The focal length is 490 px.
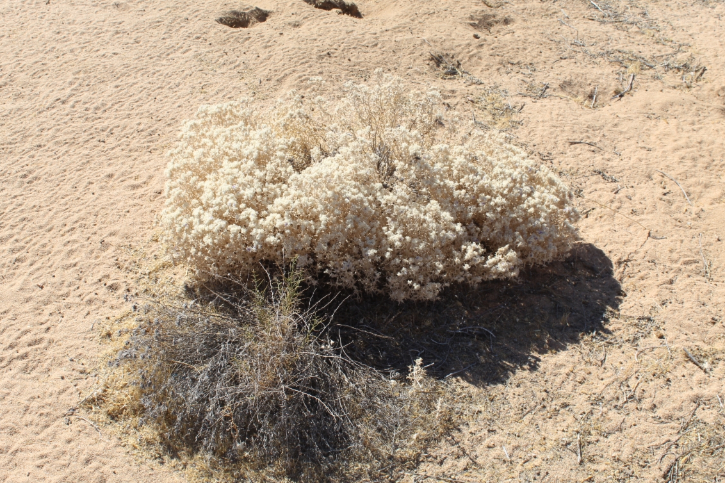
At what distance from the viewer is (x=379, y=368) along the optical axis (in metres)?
3.47

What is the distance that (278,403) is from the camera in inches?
123

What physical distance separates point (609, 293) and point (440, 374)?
5.31 ft

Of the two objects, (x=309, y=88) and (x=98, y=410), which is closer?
(x=98, y=410)

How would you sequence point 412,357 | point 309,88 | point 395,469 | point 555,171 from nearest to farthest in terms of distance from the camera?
1. point 395,469
2. point 412,357
3. point 555,171
4. point 309,88

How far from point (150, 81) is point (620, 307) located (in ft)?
20.0

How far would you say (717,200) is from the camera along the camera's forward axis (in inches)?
184

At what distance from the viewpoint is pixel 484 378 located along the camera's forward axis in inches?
133

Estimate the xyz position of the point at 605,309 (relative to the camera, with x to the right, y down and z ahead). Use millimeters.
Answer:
(1905, 530, 3806)

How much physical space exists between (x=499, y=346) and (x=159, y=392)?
2377 mm

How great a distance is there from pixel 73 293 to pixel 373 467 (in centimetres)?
283

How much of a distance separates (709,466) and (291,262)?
2.84m

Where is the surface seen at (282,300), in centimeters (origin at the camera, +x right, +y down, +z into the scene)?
(-54, 40, 329)

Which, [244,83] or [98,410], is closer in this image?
[98,410]

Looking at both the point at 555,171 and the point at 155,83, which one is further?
the point at 155,83

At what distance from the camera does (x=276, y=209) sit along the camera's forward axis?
3560 mm

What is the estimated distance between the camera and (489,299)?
12.8 feet

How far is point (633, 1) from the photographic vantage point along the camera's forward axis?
8.54 metres

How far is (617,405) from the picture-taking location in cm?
316

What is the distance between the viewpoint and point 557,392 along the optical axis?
3.27 m

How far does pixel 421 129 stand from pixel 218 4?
16.7ft

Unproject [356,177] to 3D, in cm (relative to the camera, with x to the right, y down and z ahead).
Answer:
(-5, -49, 376)

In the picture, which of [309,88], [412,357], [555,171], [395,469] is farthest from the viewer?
[309,88]
